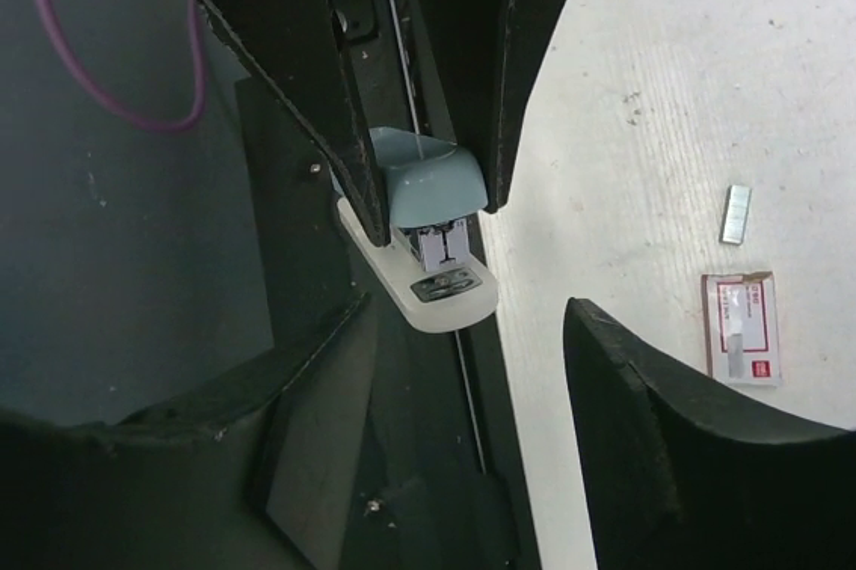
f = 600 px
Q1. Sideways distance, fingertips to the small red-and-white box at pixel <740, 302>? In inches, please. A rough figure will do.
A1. right 6

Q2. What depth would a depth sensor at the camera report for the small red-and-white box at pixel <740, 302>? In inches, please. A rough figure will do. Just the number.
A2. 14

